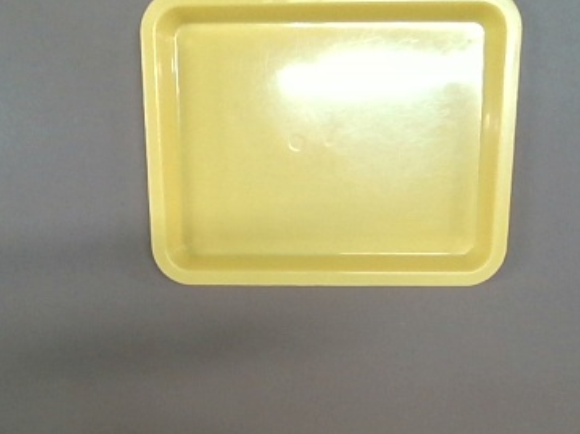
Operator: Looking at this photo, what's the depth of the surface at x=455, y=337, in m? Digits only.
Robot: 0.606
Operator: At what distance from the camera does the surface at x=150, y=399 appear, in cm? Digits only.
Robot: 63.3
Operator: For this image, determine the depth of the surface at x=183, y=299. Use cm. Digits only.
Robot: 61.6
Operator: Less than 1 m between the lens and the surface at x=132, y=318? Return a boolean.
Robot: True
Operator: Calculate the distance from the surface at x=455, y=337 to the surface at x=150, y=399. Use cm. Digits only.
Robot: 32.2
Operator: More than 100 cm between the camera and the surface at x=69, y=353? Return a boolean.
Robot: False
